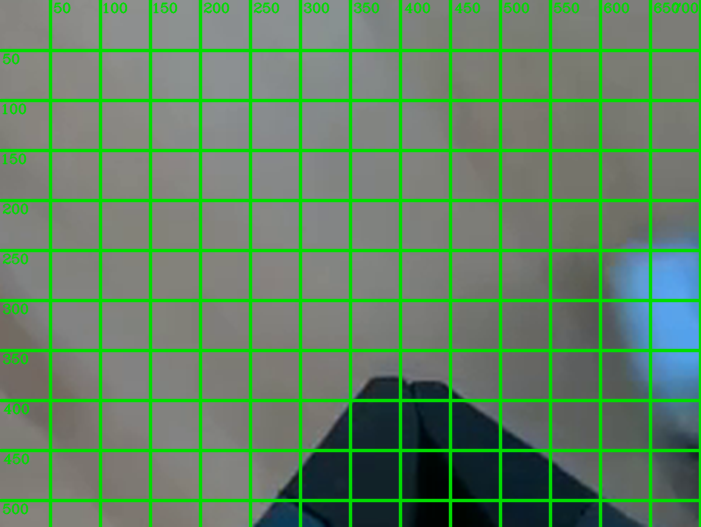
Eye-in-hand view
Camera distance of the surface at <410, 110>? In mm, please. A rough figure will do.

181 mm.

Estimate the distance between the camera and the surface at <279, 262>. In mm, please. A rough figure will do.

194 mm.

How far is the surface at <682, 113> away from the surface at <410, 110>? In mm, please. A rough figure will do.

50 mm.

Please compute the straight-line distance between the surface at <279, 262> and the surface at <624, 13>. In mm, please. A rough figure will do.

83 mm.

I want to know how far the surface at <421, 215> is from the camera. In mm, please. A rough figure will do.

186 mm.

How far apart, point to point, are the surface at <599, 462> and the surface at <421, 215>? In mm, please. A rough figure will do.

61 mm.

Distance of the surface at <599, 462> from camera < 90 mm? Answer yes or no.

No.

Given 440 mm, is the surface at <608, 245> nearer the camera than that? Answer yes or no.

Yes.

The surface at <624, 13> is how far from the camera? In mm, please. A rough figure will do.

170 mm.

